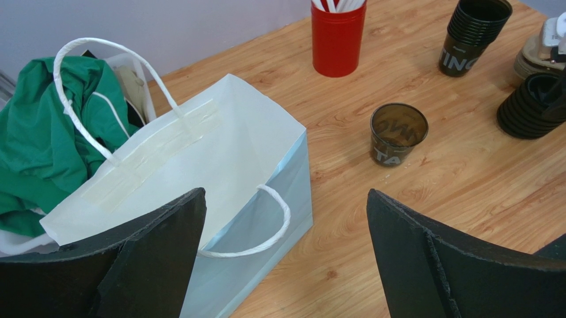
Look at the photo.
Prompt: which direction does the cup need to be dragged to reach the white paper bag at [223, 146], right or left?
(A) left
(B) right
Response: A

Prompt: So if the arm pushes the gripper 150 mm forward, do the fingertips end up past the cup or not?
(A) No
(B) Yes
Response: A

